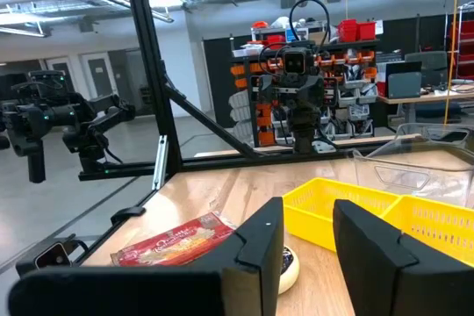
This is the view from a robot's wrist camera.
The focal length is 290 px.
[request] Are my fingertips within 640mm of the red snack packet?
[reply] yes
